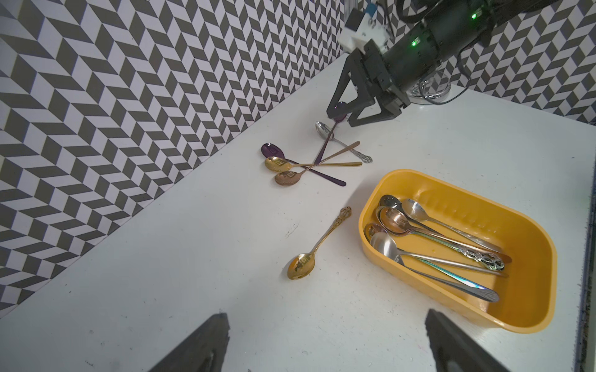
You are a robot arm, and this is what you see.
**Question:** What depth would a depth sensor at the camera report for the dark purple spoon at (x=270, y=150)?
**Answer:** 48.4 cm

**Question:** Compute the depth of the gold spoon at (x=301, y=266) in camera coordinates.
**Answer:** 33.2 cm

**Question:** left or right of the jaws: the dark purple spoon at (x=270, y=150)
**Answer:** Left

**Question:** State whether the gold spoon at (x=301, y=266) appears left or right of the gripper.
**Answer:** Left

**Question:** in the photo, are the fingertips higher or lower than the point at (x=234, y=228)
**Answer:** Lower

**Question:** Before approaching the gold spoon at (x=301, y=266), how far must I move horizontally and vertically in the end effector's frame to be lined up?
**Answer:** Left 1.6 cm, down 15.6 cm

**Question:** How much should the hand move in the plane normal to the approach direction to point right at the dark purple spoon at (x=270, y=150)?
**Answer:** Left 9.5 cm, down 4.2 cm

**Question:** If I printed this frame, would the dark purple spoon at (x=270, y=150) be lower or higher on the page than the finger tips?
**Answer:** Higher

